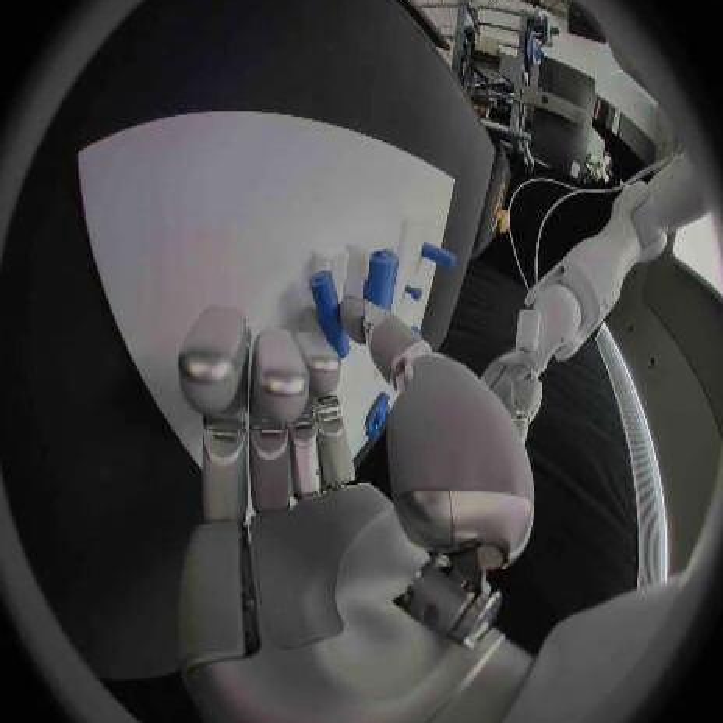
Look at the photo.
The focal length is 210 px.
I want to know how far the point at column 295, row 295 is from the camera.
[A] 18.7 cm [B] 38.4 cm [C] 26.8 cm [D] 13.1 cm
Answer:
D
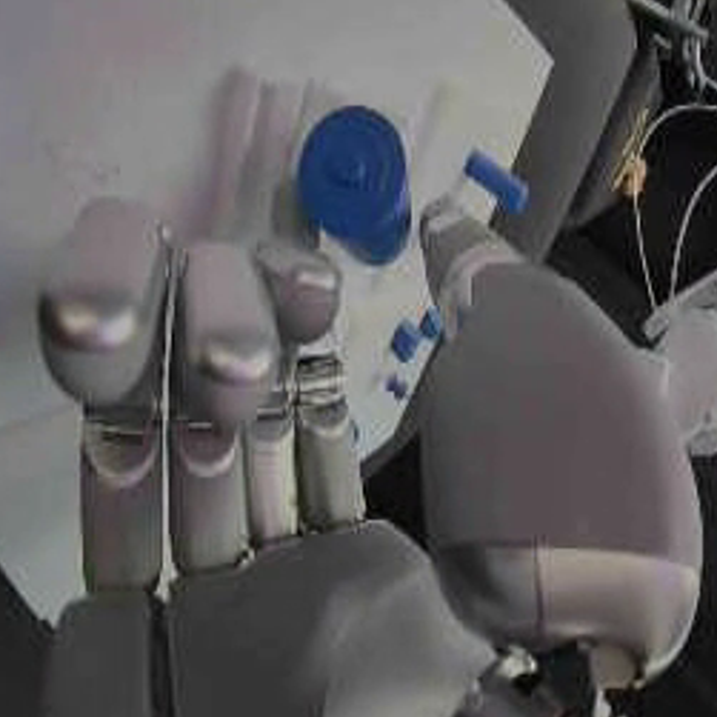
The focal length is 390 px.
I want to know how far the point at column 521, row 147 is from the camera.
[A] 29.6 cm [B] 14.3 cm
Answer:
A
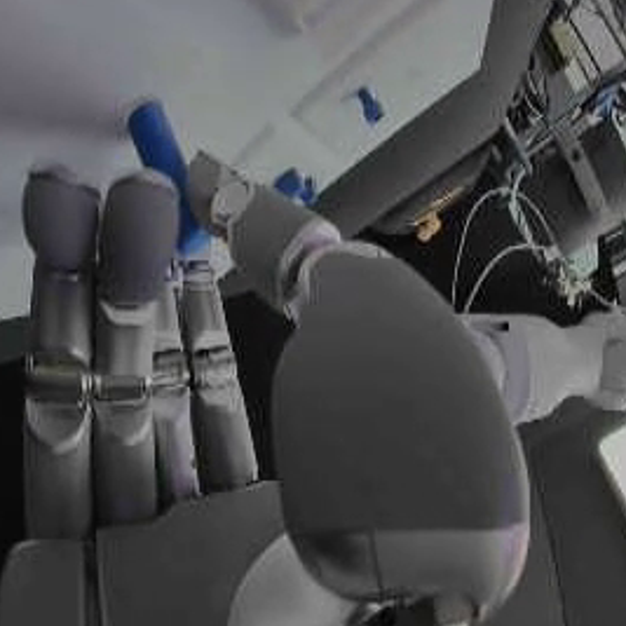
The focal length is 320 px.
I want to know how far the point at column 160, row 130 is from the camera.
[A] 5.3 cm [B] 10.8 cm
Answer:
B
